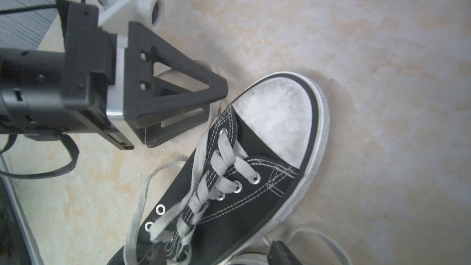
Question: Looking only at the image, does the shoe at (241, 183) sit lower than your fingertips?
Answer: no

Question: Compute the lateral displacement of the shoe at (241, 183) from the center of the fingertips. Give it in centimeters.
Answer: 1.5 centimeters to the right

